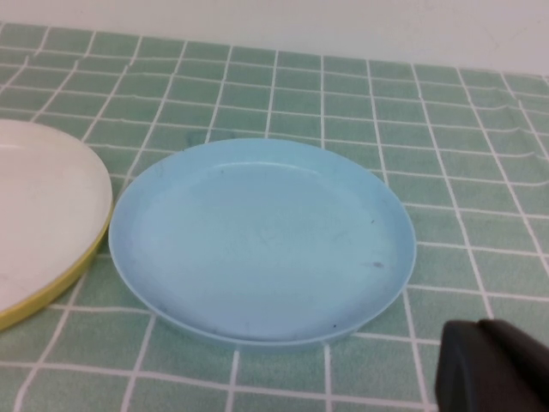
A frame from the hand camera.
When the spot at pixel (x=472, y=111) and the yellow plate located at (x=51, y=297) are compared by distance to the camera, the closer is the yellow plate located at (x=51, y=297).
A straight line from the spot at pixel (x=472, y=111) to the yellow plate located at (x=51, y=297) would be 16.5 inches long.
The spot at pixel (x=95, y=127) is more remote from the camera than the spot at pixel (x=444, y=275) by 4.1 inches.
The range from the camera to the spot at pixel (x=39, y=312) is 11.4 inches.
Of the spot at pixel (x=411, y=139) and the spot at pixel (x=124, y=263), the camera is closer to the spot at pixel (x=124, y=263).
